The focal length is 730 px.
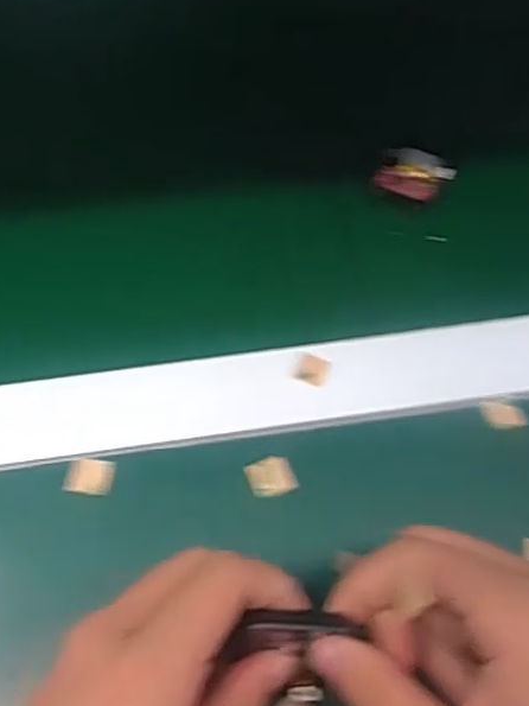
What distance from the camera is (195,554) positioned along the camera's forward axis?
266 mm

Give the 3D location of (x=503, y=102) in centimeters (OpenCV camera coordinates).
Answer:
(27.8, -29.2, 84.8)

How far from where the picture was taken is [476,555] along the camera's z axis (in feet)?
0.854

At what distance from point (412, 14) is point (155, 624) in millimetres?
653

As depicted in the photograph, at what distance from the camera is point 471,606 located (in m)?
0.246

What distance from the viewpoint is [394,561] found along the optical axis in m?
0.262

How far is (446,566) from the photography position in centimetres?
25.6

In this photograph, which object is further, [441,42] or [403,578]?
[441,42]

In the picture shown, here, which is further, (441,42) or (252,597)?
(441,42)

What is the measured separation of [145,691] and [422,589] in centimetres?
9.5

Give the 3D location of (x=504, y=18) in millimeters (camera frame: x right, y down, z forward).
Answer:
(259, -362, 778)

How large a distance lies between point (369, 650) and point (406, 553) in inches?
1.33

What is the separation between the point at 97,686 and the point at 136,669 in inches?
0.50

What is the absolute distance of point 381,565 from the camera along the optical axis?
263 mm

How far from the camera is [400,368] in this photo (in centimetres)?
71.9

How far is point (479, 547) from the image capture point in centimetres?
26.6

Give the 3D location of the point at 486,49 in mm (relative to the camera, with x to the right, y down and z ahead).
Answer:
(243, -333, 791)

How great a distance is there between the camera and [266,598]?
263 millimetres

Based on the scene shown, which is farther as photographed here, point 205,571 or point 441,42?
point 441,42

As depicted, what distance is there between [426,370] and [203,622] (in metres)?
0.511
